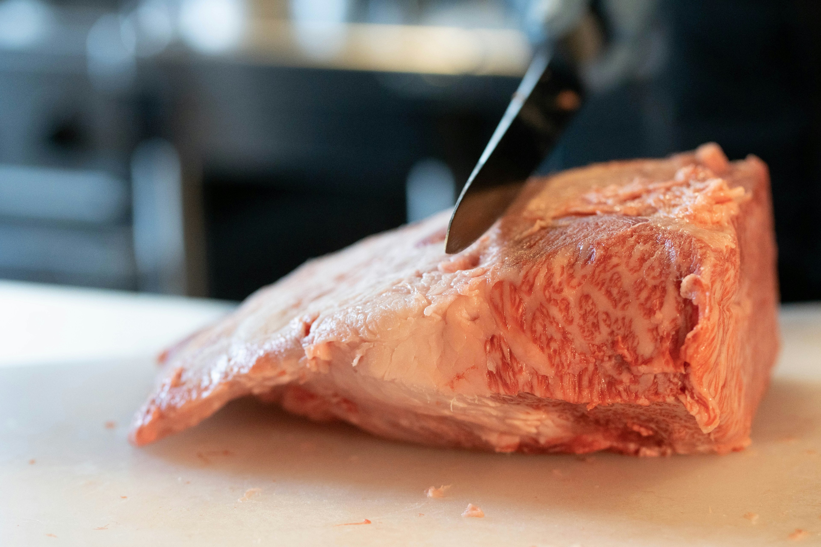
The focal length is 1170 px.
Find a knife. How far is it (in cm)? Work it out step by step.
Position in the image: (516, 147)
Edges: (451, 253), (565, 65)
Apparent size = √((565 − 451)² + (253 − 65)²) = 220 px
Actual size ≈ 10.6 cm
Distance = focal length × actual size / apparent size = 1170 × 10.6 / 220 = 56.4 cm
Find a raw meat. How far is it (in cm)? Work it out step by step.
Position in the image: (520, 321)
Edges: (161, 380), (772, 282)
Apparent size = √((772 − 161)² + (380 − 282)²) = 619 px
Actual size ≈ 26.4 cm
Distance = focal length × actual size / apparent size = 1170 × 26.4 / 619 = 49.9 cm
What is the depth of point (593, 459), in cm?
52.0
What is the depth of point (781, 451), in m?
0.52
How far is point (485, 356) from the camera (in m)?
0.49
